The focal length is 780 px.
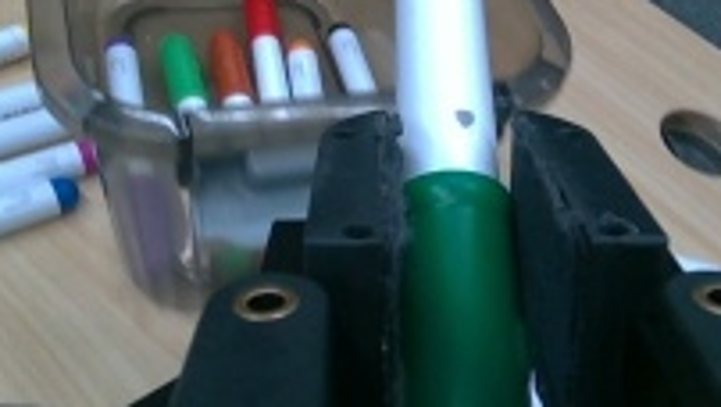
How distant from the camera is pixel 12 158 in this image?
33.9 cm

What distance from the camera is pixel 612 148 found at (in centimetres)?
40.4

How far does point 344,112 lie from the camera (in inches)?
8.33

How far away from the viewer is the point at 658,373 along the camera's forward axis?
70 millimetres

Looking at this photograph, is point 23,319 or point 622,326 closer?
point 622,326

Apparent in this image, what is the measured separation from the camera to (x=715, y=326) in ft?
0.209

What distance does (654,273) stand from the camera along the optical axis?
72 mm

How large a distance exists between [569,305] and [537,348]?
13 millimetres

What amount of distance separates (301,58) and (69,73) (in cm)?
18.5

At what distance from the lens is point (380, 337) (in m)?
0.075

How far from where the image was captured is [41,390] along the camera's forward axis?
11.25 inches

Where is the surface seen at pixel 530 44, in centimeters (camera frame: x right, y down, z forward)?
(5.8, -5.4, 25.7)

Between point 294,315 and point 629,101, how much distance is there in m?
0.400

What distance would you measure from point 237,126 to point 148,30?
221 mm

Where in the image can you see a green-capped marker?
[440, 30]

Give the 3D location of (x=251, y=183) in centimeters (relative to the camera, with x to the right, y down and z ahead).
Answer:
(-3.0, -0.6, 22.1)

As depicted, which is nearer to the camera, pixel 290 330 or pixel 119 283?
pixel 290 330

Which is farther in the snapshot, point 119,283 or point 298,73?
point 298,73
